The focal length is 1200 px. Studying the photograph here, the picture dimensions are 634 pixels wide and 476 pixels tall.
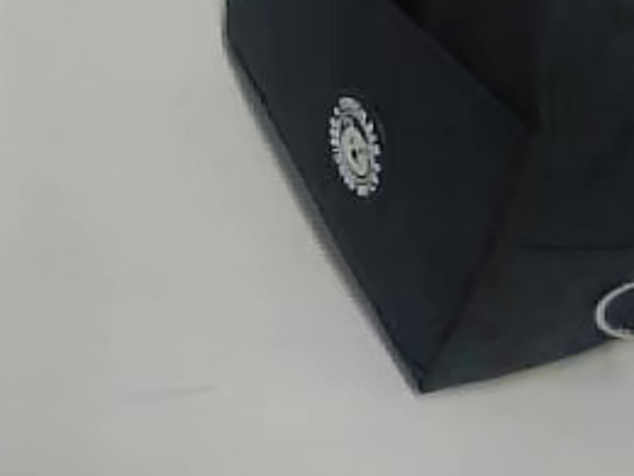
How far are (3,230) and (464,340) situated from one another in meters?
0.168

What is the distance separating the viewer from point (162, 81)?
1.523 feet

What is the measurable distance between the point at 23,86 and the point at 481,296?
221 mm

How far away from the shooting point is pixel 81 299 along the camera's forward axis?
1.279 feet

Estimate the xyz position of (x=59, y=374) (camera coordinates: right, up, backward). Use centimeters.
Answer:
(-8.0, -4.2, -37.0)

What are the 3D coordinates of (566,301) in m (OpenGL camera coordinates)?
(0.068, -0.017, -0.331)

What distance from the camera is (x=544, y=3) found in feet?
0.901

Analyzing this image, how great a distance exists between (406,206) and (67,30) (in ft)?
0.672

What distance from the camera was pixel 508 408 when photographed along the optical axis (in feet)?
1.194

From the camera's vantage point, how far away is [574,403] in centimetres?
36.6

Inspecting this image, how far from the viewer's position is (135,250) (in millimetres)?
405

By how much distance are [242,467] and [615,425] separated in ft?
0.364

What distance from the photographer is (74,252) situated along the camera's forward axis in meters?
0.403

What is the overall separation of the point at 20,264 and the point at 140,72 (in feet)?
0.347

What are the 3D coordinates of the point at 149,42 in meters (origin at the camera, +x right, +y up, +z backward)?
(-0.067, 0.079, -0.480)

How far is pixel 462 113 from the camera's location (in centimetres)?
31.0

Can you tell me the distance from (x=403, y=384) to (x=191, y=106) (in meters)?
0.148

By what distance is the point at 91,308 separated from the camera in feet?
1.271
